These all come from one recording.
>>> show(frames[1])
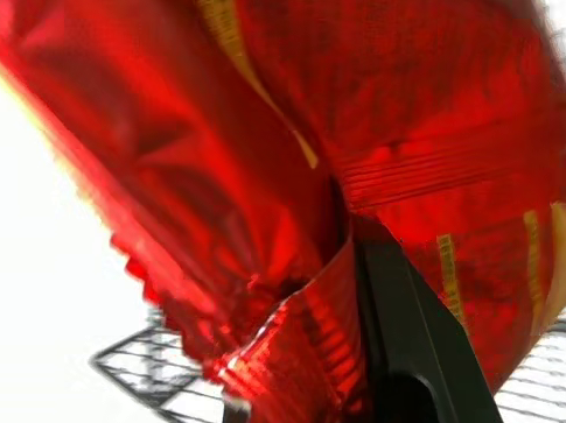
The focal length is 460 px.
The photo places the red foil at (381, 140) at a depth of 10 cm.
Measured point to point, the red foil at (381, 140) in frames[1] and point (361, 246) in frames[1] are 3 cm apart.
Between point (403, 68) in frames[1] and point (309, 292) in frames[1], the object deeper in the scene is point (403, 68) in frames[1].
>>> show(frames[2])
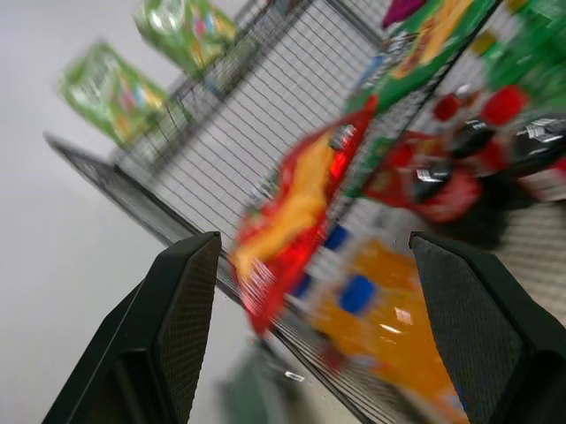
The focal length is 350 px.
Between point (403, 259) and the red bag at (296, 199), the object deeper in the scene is point (403, 259).
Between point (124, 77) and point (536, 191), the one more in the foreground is point (536, 191).
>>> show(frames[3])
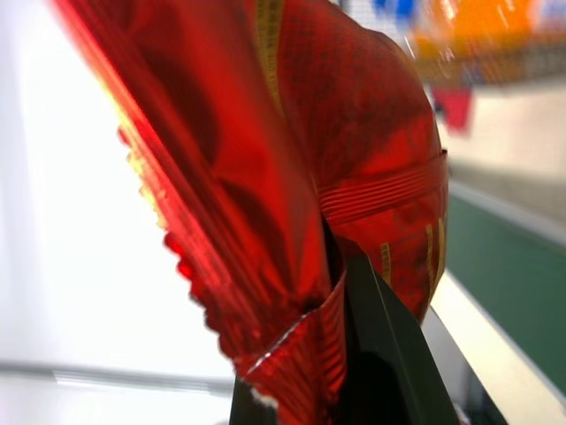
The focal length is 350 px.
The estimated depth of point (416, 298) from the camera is 12 cm.
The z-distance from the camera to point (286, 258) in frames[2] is 20 cm.
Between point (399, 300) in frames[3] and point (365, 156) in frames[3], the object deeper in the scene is point (365, 156) in frames[3].
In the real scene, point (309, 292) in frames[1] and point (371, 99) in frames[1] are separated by 5 cm, point to point.
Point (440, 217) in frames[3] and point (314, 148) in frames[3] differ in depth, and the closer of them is point (314, 148) in frames[3].
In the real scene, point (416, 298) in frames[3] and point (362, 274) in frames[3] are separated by 5 cm, point to point.
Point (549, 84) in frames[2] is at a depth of 40 cm.
